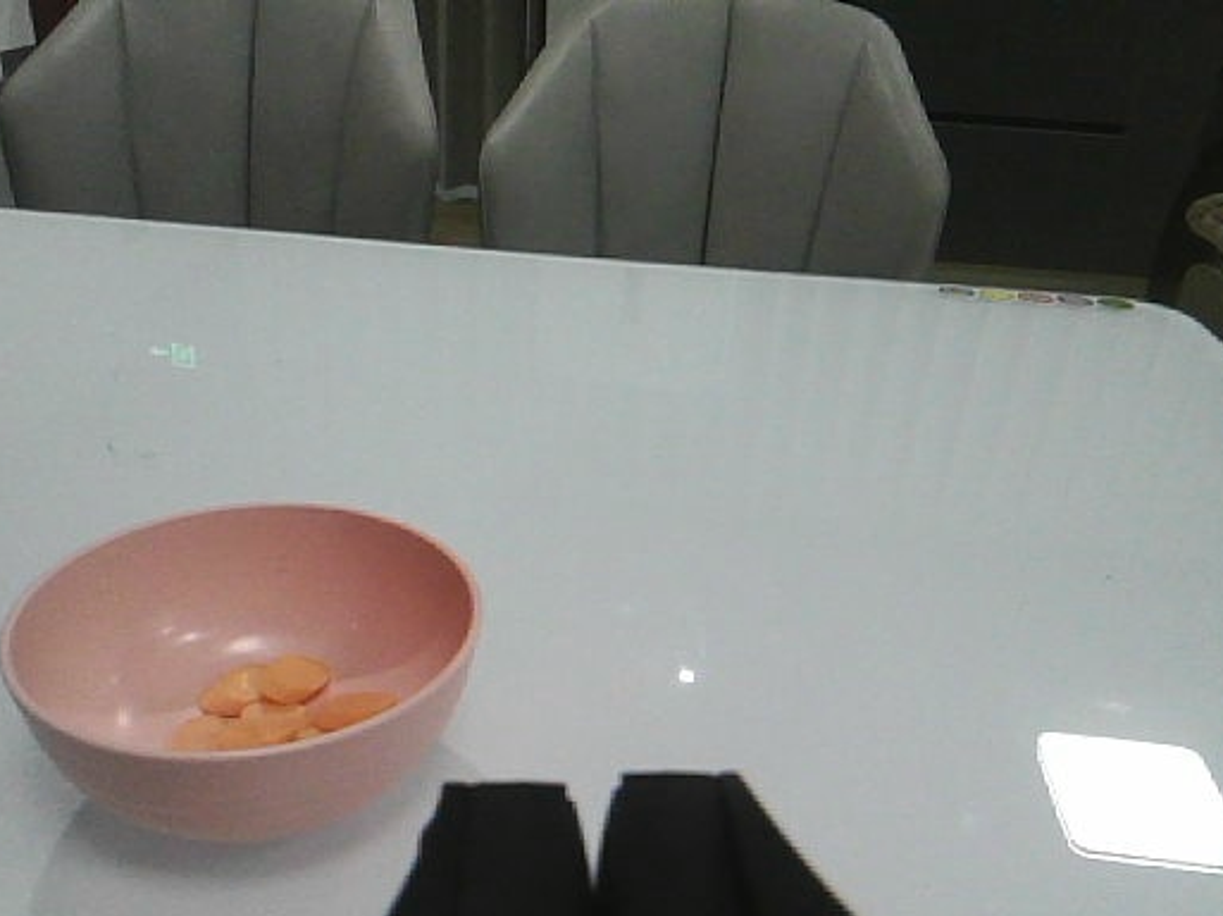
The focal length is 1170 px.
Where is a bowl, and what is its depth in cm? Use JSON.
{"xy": [113, 645], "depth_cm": 37.1}
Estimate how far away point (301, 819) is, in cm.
31.3
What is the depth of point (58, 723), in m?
0.296
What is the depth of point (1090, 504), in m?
0.567
